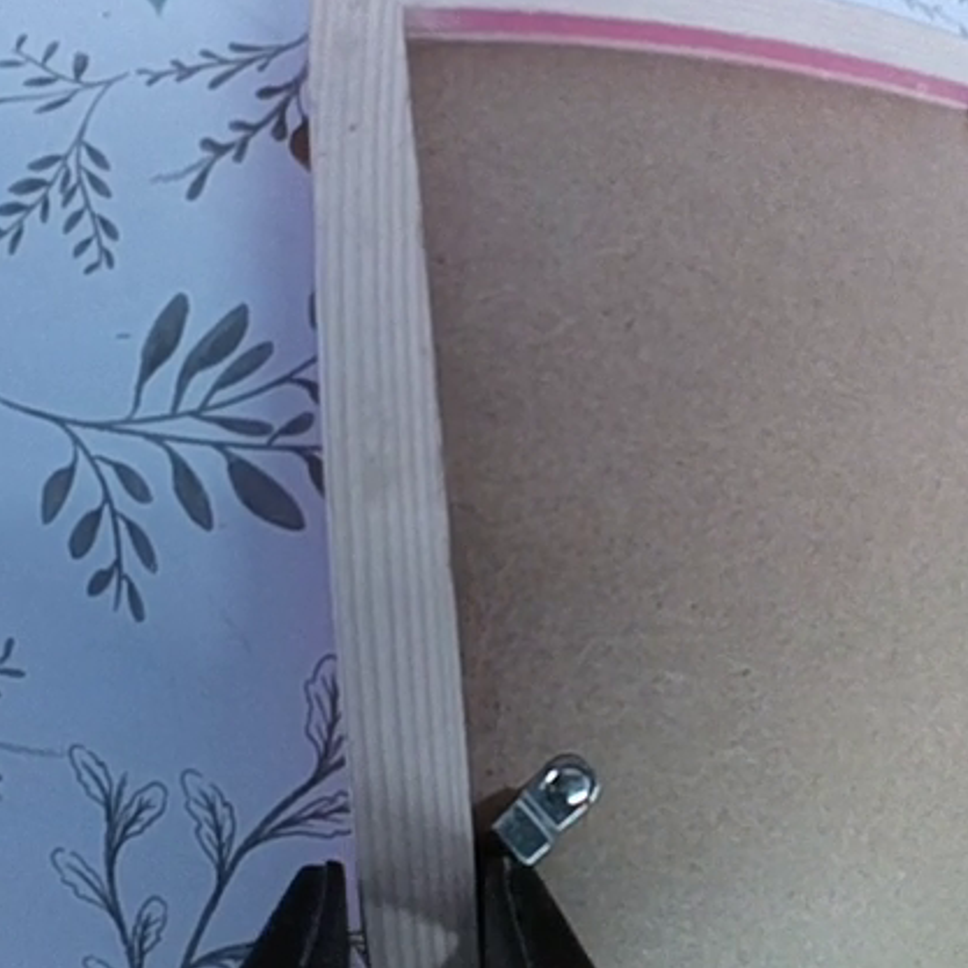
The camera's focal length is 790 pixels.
[request] What's the distance between the gripper's fingertips and the metal clip @ <546, 806>?
[reply] around 22 millimeters
[request] Need the left-right offset of the pale rail @ <374, 486> wrt the fingertips.
[reply] 5 millimeters to the left
[request] up/down in my cam frame to face the pale rail @ <374, 486>
[reply] up
[request] Moving forward 60 millimeters along where it's aimed, does the hand stay short of the pale rail @ <374, 486>?
[reply] no
